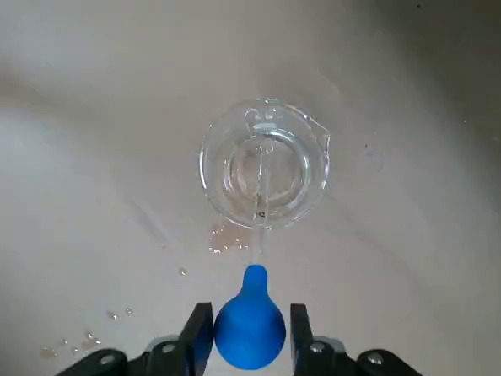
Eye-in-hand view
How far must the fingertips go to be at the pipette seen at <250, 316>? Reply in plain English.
That's about 0.006 meters.
